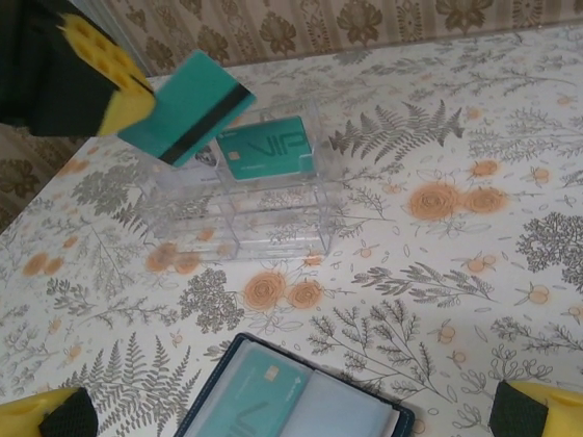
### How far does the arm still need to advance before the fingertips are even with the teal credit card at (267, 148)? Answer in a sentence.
Along where the gripper points, the separation between its tips and the teal credit card at (267, 148) is 30.7 cm.

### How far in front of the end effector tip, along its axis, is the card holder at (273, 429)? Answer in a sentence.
Measured along the approach axis, the fingertips are short of the card holder at (273, 429) by 13.2 cm.

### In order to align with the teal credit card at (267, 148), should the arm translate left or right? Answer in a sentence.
With respect to the fingers, the teal credit card at (267, 148) is located on the left.

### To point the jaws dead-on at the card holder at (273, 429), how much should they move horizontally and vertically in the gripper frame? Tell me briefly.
Shift 1.1 cm left and 15.9 cm down.

